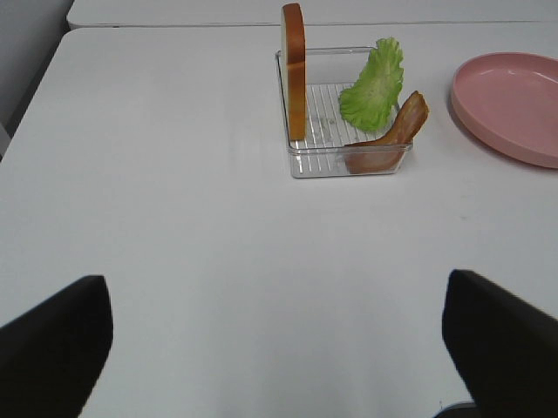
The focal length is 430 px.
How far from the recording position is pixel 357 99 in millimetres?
560

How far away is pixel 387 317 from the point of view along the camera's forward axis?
0.377m

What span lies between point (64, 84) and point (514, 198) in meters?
0.580

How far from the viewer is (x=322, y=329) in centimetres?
36.8

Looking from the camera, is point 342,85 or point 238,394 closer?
point 238,394

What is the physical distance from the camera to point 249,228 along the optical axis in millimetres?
437

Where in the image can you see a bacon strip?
[388,140]

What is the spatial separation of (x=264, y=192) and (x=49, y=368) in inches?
15.03

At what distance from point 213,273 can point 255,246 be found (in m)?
0.050

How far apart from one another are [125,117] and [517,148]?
465mm

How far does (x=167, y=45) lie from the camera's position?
656 mm

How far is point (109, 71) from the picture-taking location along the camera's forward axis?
0.610 meters

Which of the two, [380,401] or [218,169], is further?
[218,169]

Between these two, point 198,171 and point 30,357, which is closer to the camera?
point 30,357

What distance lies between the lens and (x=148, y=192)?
0.466m

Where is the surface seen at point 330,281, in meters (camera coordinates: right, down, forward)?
(0.049, 0.085, 0.399)

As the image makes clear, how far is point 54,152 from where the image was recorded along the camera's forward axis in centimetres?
50.4

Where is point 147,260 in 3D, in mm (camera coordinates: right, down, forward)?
(-123, 68, 411)
